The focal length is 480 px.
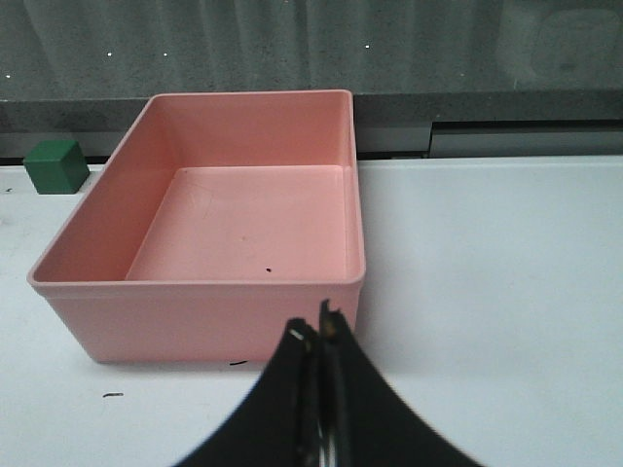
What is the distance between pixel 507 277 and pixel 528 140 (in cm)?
24.4

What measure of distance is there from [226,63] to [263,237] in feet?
0.964

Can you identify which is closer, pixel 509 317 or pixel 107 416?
pixel 107 416

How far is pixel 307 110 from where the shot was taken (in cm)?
58.3

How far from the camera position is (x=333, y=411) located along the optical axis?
0.260 feet

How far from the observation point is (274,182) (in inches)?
23.74

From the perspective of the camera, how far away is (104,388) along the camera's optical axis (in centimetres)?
38.8

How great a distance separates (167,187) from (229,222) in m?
0.112

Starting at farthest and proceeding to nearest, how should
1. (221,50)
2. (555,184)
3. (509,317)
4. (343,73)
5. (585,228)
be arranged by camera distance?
(221,50)
(343,73)
(555,184)
(585,228)
(509,317)

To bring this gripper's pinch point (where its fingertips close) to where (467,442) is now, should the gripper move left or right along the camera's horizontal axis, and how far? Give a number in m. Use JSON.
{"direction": "right", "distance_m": 0.110}

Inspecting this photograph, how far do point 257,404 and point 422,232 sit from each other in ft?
1.532

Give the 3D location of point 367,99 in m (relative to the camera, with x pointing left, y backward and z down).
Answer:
(-0.073, -0.591, -0.151)

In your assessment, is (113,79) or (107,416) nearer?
(107,416)

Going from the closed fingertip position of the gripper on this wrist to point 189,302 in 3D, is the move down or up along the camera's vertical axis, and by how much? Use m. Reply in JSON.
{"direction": "down", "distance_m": 0.025}

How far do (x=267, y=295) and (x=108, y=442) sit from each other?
160 millimetres

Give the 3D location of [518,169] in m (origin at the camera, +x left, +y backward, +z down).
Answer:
(-0.265, -0.609, -0.066)

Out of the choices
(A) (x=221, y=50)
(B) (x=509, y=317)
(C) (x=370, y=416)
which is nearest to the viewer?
(C) (x=370, y=416)

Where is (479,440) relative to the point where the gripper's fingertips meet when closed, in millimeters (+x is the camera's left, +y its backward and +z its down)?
(-119, -228, 123)

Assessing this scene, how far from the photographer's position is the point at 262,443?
66 mm

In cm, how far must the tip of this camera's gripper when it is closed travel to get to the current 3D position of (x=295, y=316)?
24.6

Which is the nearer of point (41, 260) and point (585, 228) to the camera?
point (41, 260)

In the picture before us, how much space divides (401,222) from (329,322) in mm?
442

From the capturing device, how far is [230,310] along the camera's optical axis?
35.1 cm

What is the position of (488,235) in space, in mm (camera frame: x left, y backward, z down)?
(-192, -515, 15)

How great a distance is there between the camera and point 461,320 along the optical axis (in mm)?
428

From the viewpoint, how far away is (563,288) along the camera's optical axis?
1.486ft

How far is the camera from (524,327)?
1.379 ft
